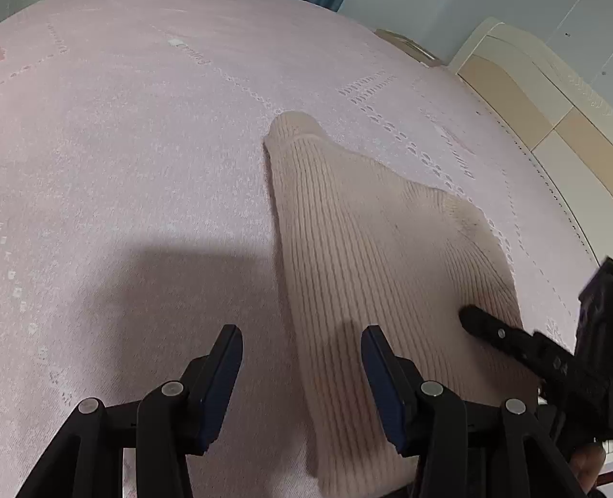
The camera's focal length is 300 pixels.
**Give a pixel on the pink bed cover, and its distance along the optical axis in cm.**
113,139, 22.2 centimetres

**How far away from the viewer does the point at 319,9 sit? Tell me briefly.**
Its depth is about 110.5 centimetres.

